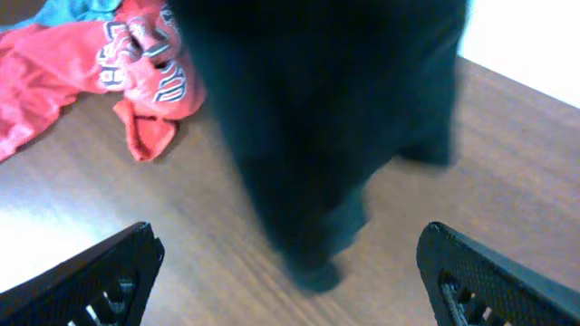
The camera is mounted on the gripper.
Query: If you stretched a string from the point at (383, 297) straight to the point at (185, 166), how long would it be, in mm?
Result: It comes to 285 mm.
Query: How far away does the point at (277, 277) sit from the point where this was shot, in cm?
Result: 31.9 cm.
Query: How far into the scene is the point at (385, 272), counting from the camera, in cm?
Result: Estimated at 31.1 cm.
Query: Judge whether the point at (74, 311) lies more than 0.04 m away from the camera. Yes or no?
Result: Yes.
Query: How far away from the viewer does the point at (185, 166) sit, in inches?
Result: That's 15.4 in.
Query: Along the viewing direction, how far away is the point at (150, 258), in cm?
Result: Its depth is about 9.3 cm.
